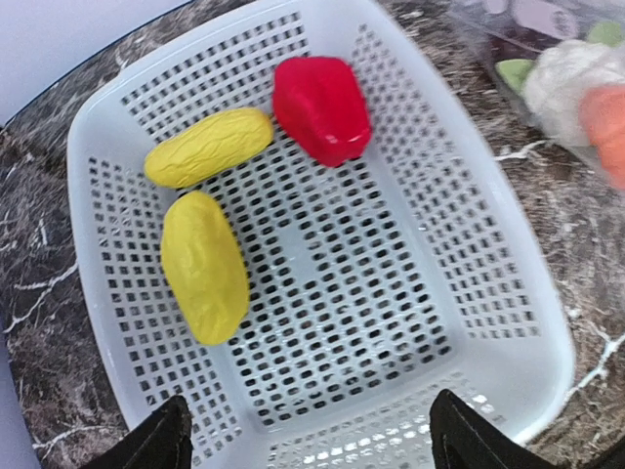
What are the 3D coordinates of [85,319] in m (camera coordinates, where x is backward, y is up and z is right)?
(-0.301, -0.090, -0.236)

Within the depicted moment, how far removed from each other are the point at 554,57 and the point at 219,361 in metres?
0.402

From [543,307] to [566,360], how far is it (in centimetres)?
3.6

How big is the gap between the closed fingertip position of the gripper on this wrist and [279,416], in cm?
19.0

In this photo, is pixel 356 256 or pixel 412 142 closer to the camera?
pixel 412 142

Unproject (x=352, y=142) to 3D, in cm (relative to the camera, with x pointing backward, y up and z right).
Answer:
(-24.3, 7.0, 3.6)

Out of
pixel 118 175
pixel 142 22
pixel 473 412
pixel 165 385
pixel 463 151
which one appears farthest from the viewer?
pixel 142 22

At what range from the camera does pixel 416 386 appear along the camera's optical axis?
234 mm

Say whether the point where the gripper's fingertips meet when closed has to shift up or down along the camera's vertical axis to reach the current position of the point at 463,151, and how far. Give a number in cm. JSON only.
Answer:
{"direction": "up", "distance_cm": 10.3}

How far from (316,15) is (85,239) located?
0.809 ft

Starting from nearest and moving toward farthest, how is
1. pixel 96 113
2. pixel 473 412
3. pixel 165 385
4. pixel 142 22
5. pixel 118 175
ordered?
1. pixel 473 412
2. pixel 165 385
3. pixel 96 113
4. pixel 118 175
5. pixel 142 22

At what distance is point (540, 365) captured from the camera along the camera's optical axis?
153mm

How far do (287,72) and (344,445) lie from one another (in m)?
0.276

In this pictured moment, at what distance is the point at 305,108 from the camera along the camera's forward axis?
0.233 metres

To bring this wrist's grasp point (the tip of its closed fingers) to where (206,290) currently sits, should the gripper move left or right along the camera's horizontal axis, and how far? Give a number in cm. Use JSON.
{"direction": "left", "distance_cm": 7.2}

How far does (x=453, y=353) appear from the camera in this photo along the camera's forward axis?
0.802 feet

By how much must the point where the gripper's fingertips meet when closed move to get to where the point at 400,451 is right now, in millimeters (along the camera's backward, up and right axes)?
(-74, -76, 56)

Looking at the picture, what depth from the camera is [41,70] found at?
14.82 inches

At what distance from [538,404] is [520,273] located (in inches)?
3.07

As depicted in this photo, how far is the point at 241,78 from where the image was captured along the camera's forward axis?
0.265 m

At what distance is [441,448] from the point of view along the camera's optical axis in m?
0.080

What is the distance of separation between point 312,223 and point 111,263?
0.162 m

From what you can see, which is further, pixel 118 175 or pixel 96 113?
pixel 118 175

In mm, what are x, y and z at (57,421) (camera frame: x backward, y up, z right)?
(-283, -224, -297)

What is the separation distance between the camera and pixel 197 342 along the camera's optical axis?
25.5 centimetres

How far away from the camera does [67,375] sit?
292 millimetres

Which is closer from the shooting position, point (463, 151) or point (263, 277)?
point (463, 151)
